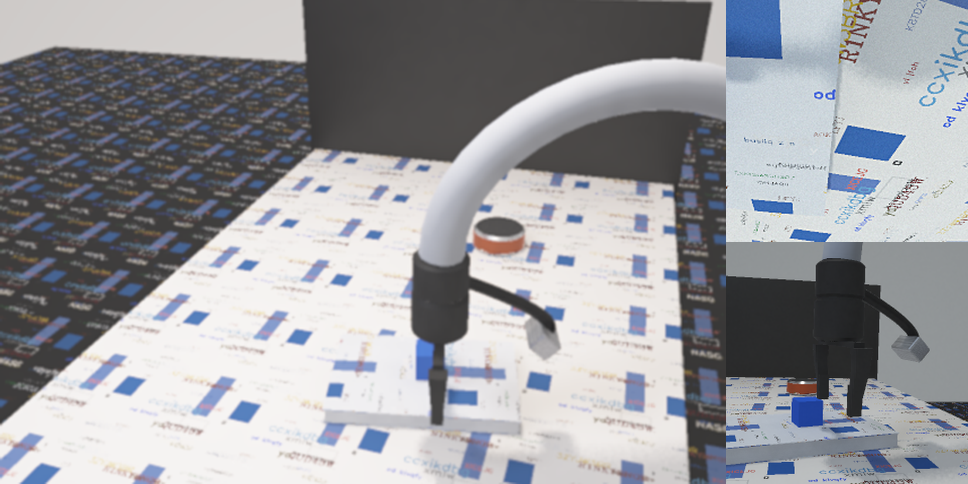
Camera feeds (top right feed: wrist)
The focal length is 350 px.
Operator: Are the camera and pixel (928, 36) separated by more than 10 inches? Format: JSON
Robot: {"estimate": false}
Operator: how far away is pixel (957, 50) from the camera in this shot
Give it in inches. Format: JSON
Robot: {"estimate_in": 6.0}
Operator: Along the viewing direction, how far away is pixel (806, 121)? Give it in inches. Format: JSON
Robot: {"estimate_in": 6.2}
Operator: At what distance from the camera does pixel (894, 230) appear? Give it in inches. Format: JSON
Robot: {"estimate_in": 12.3}
Operator: I want to know how far pixel (819, 73) is from the camera. Give it in inches. Format: JSON
Robot: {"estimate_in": 5.4}
Operator: I want to know how far pixel (798, 68) is from pixel (894, 230). Give it in inches. Format: JSON
Robot: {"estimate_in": 9.0}
